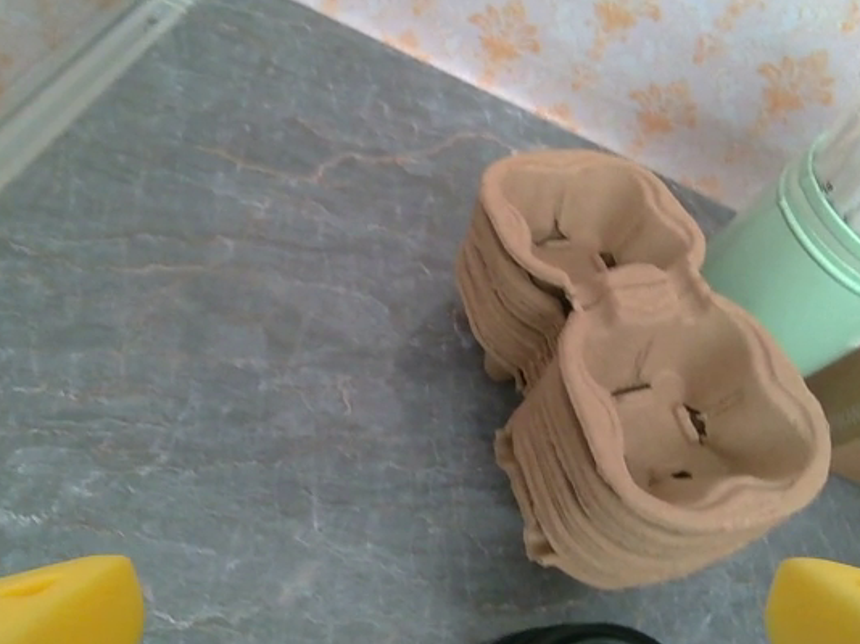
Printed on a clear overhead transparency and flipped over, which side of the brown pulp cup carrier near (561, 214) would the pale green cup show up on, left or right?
left
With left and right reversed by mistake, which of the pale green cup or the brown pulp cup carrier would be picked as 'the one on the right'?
the brown pulp cup carrier
